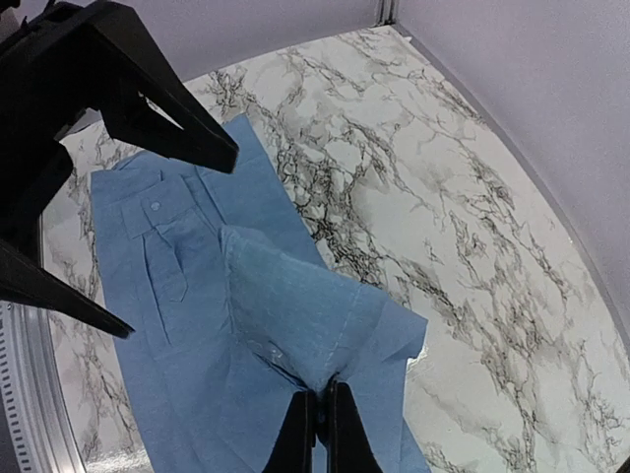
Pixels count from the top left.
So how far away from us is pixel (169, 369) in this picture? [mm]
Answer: 330 millimetres
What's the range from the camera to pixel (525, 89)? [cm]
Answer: 39.4 centimetres
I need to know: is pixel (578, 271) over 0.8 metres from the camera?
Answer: No
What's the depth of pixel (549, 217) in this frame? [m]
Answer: 0.396 metres
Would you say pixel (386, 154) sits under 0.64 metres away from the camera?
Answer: Yes
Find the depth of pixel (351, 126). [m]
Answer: 0.461 metres
